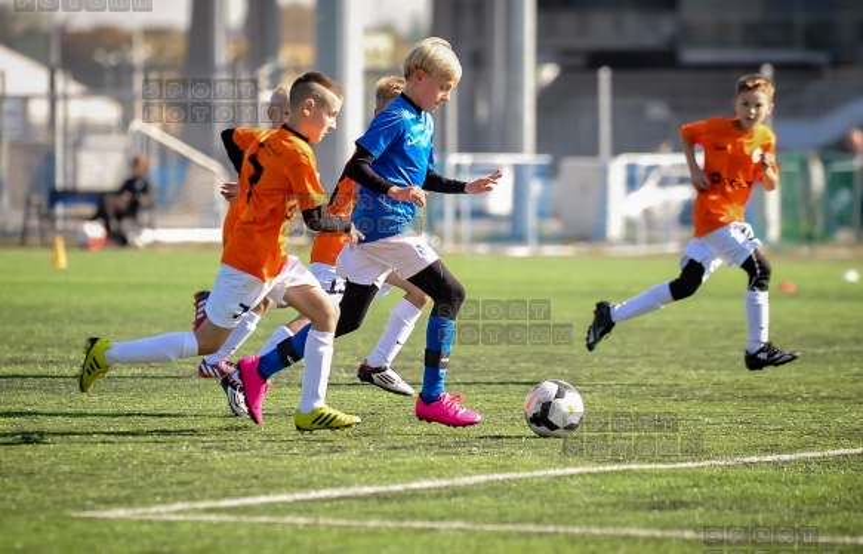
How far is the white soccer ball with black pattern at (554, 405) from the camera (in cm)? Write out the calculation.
Edges: (523, 408), (584, 408)
Real size: about 29.5 cm
Apparent size = 584 - 523 = 61 px
Focal length: about 3060 px
Distance = focal length * real size / apparent size = 3060 * 29.5 / 61 = 1479.8 cm
